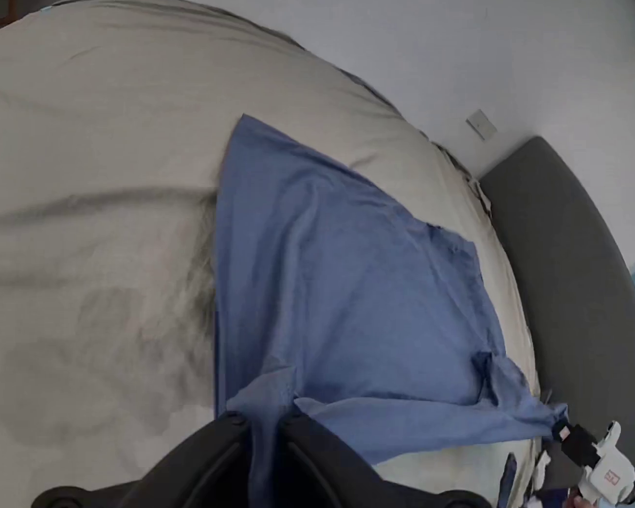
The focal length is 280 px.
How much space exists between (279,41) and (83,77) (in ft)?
2.626

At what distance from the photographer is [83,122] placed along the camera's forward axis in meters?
0.243

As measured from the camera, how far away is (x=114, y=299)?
18.7 cm

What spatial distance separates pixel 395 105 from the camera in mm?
1148

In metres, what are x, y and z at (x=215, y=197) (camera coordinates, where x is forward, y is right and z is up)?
(0.305, -0.117, 0.068)

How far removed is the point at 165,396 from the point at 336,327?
189 mm

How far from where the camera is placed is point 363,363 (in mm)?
296

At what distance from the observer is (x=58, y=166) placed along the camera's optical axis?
20.1 cm

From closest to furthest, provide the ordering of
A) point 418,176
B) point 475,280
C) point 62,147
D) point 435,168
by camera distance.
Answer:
1. point 62,147
2. point 475,280
3. point 418,176
4. point 435,168

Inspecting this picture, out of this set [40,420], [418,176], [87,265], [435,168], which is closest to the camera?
[40,420]

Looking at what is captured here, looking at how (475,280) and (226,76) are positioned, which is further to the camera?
(475,280)

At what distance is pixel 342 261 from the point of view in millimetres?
359

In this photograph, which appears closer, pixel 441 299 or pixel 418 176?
pixel 441 299

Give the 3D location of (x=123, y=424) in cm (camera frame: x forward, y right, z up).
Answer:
(14.5, -14.2, -12.9)

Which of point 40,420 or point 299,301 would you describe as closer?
point 40,420

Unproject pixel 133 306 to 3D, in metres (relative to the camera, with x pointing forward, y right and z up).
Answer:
(0.195, -0.155, -0.043)

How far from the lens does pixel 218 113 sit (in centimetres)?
39.6

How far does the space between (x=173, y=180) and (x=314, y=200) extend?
185 mm

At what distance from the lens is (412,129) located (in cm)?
111.6

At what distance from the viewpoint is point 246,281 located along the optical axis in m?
0.258

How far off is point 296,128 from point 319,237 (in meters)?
0.270

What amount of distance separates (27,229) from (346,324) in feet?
1.154

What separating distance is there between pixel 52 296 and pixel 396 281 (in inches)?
16.79
